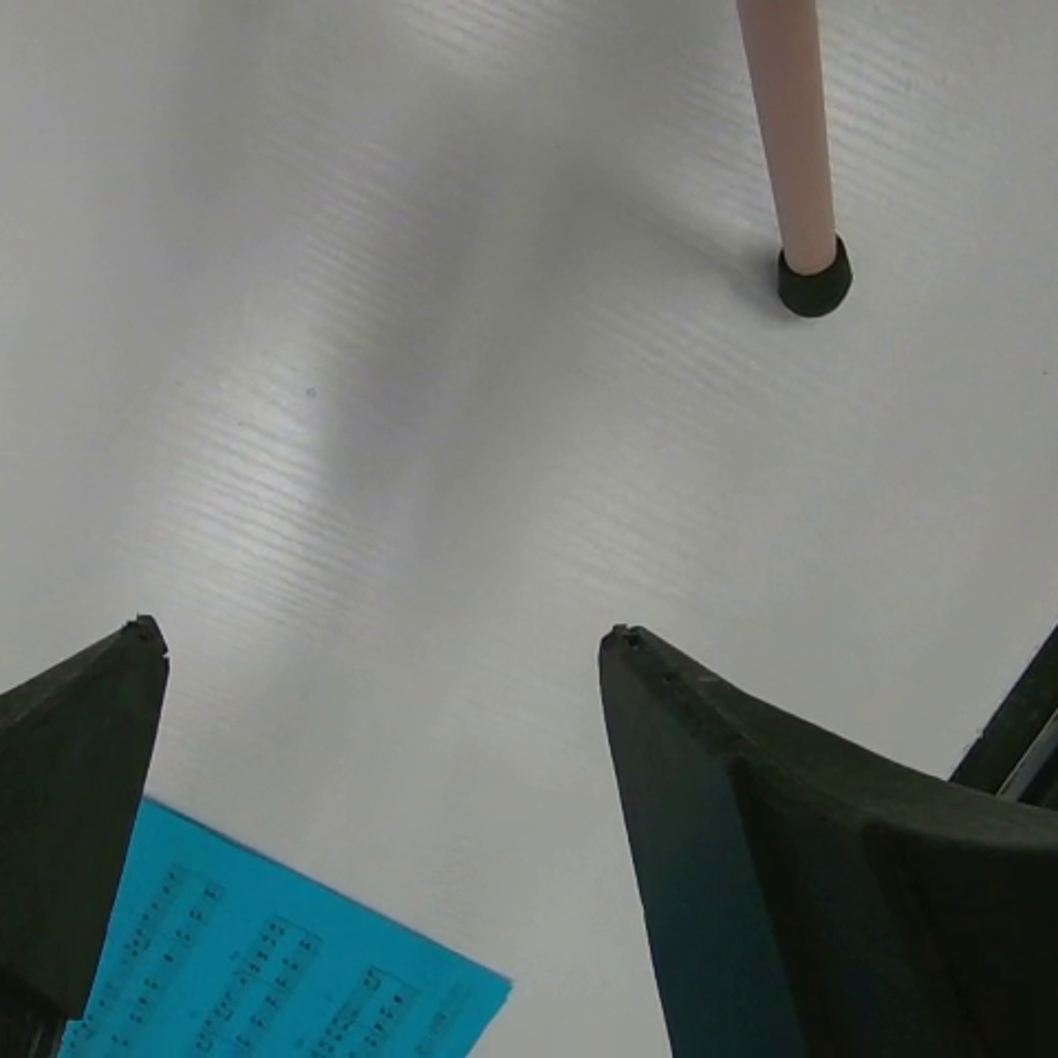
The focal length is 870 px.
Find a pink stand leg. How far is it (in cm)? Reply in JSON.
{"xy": [796, 133], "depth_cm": 19.2}
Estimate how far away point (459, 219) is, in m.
0.260
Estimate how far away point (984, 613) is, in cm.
29.0
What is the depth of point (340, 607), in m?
0.293
